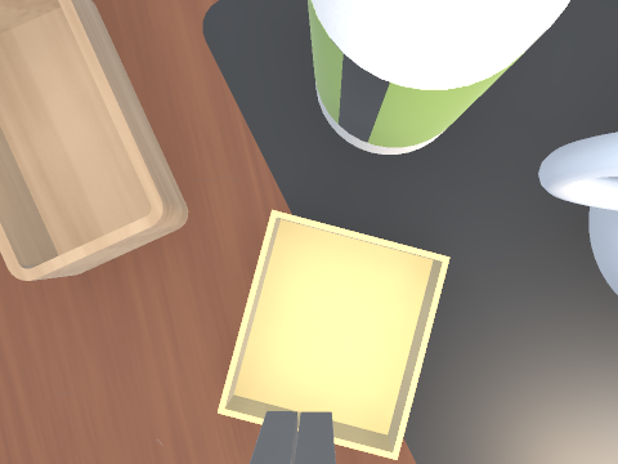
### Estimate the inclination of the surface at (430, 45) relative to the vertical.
27°.

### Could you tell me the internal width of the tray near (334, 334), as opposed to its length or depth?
0.06 meters.

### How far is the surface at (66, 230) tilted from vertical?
90°.

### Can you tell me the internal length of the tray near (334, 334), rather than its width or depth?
0.06 meters.

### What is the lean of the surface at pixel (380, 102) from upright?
0°.

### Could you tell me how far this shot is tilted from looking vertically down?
3°.

